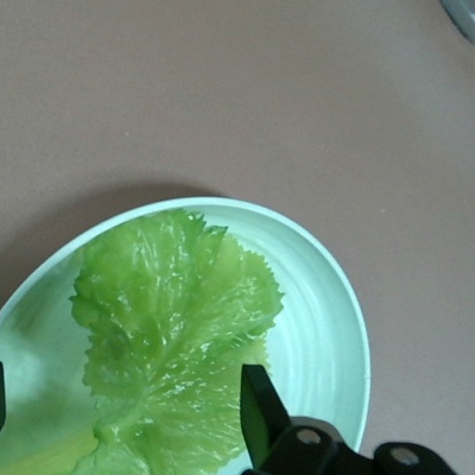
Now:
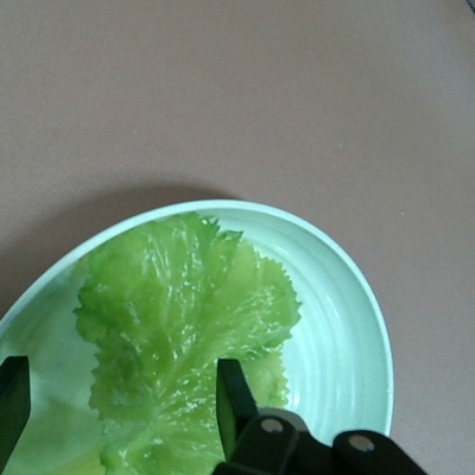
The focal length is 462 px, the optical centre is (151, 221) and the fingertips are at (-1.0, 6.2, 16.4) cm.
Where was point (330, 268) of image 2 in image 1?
[311, 262]
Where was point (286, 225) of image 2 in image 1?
[269, 221]
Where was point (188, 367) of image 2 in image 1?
[176, 352]
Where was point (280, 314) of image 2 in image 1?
[262, 303]
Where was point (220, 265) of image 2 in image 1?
[206, 258]
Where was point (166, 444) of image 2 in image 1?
[156, 423]
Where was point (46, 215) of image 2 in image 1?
[45, 211]
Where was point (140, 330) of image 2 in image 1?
[131, 317]
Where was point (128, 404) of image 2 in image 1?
[118, 382]
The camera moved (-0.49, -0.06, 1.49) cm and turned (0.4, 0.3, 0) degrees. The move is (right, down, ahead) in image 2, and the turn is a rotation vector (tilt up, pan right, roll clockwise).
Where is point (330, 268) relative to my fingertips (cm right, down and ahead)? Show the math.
In image 1: (311, 262)
Lens distortion: small
With the camera's turn undone = (311, 262) rotated by (-0.4, -0.3, 0) degrees = (308, 265)
Disparity in x = 308 - 330 = -22 px
Pixels from centre = 308 - 151 = 157 px
Depth = (focal length × move right - pixels from centre × move ahead) / disparity = (462 × (-0.49) - 157 × 1.49) / (-22) = (-226.38 - 233.93) / (-22) = -460.31 / (-22) = 20.9 cm
Right of the camera = (x - centre x) × depth / focal length = (330 - 151) × 20.9 / 462 = 8.1 cm
Down from the camera = (y - centre y) × depth / focal length = (268 - 221) × 20.9 / 462 = 2.1 cm
From the fingertips = (right, down, depth) - fingertips = (8.1, 2.1, 20.9) - (-1.0, 6.2, 16.4) = (9.1, -4.1, 4.5) cm
Between the fingers? no
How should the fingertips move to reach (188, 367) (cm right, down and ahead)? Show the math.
In image 1: (176, 352)
Lens distortion: small
With the camera's turn undone = (176, 352) rotated by (-0.4, -0.3, 0) degrees = (174, 355)
Disparity in x = 174 - 188 = -14 px
Pixels from centre = 174 - 151 = 23 px
Depth = (focal length × move right - pixels from centre × move ahead) / disparity = (462 × (-0.49) - 23 × 1.49) / (-14) = (-226.38 - 34.27) / (-14) = -260.65 / (-14) = 18.6 cm
Right of the camera = (x - centre x) × depth / focal length = (188 - 151) × 18.6 / 462 = 1.5 cm
Down from the camera = (y - centre y) × depth / focal length = (367 - 221) × 18.6 / 462 = 5.9 cm
From the fingertips = (right, down, depth) - fingertips = (1.5, 5.9, 18.6) - (-1.0, 6.2, 16.4) = (2.5, -0.3, 2.2) cm
Between the fingers? no
